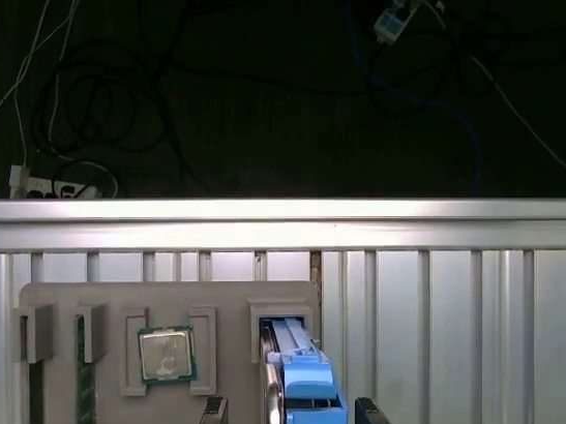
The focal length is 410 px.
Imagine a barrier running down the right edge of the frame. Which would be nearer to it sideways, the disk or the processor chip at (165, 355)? the disk
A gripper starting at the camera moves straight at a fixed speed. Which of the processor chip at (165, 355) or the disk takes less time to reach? the disk
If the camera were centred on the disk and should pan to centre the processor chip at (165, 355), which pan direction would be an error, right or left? right
